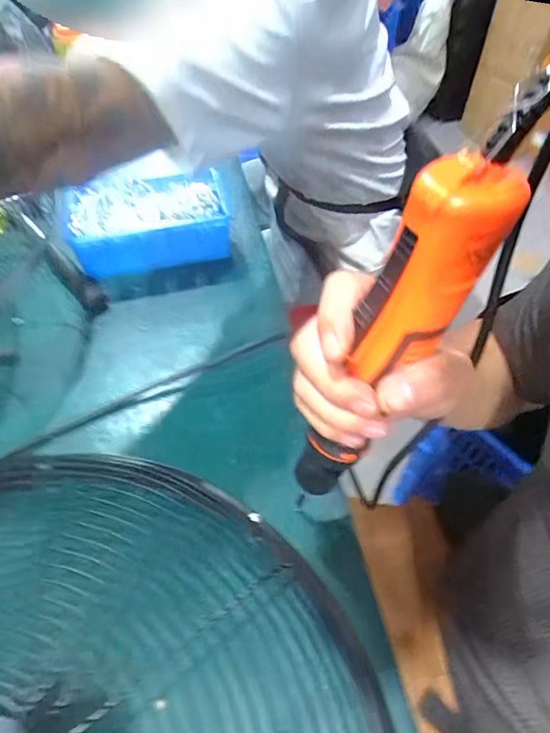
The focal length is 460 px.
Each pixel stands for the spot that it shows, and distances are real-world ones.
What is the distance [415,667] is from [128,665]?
0.944ft

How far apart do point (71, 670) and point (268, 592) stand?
0.444 feet

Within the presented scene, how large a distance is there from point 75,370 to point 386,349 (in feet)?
1.186

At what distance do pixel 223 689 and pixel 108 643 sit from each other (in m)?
0.083

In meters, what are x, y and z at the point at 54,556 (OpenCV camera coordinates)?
(-0.161, 0.139, 0.337)

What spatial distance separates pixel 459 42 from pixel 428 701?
2686 mm

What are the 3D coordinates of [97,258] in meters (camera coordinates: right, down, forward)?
(-0.214, -0.130, 0.554)

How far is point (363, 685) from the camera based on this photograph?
0.293 meters

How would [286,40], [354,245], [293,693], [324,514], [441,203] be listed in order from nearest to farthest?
[441,203], [293,693], [324,514], [286,40], [354,245]

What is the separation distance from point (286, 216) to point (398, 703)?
0.763 m

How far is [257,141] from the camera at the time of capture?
51.2 centimetres

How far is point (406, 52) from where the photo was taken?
208.2 cm

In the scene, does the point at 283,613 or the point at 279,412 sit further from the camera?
the point at 279,412

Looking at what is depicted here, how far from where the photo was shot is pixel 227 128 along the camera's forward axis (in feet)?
1.449

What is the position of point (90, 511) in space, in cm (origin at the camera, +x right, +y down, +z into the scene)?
(-14.2, 11.2, 35.4)

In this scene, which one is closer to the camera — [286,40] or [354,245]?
[286,40]

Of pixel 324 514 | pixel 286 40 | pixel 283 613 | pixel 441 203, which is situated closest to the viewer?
pixel 441 203

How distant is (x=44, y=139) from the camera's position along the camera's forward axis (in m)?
0.301

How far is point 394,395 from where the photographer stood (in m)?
0.222

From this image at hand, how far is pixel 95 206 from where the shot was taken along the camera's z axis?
0.569 metres

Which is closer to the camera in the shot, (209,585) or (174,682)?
(174,682)

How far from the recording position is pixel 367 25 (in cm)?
54.3

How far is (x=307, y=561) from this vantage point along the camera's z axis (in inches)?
13.47
